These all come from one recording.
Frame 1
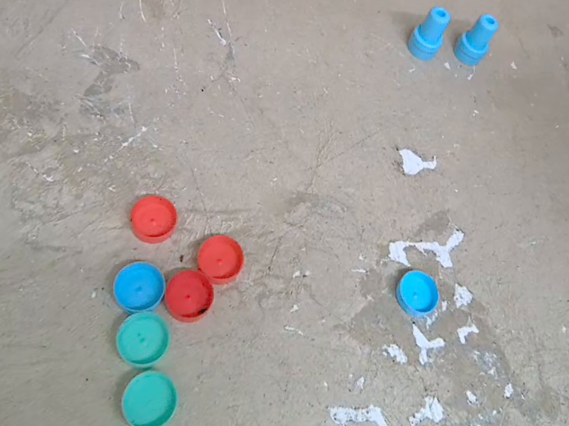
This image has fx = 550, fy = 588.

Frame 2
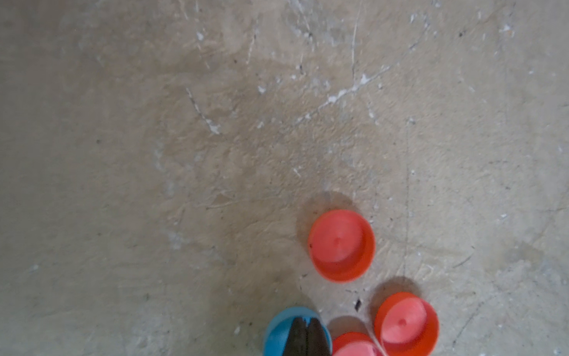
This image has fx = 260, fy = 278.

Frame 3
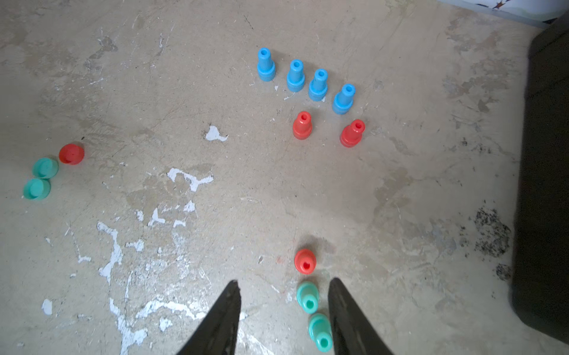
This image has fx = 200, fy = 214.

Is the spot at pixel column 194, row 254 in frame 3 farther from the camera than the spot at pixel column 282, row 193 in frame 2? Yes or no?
yes
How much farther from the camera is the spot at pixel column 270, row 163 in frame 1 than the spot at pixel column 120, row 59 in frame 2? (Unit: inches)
10.7
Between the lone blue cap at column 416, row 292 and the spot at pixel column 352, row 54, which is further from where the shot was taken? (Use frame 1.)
spot at pixel column 352, row 54
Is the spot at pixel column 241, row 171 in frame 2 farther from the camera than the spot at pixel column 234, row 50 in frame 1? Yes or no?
no
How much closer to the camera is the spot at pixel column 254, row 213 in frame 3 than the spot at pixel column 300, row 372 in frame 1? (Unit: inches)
2.0
